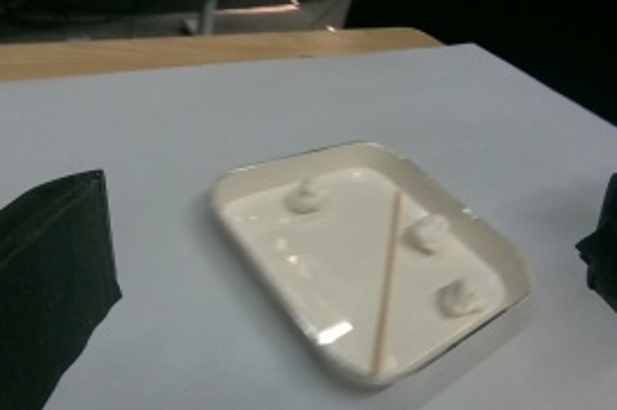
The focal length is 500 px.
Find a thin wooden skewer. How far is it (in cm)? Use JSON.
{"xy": [397, 203], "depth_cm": 33.6}
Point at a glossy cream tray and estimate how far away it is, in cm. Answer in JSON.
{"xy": [390, 272], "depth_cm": 28.5}
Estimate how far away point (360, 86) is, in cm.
47.0
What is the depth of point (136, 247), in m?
0.258
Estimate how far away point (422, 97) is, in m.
0.483
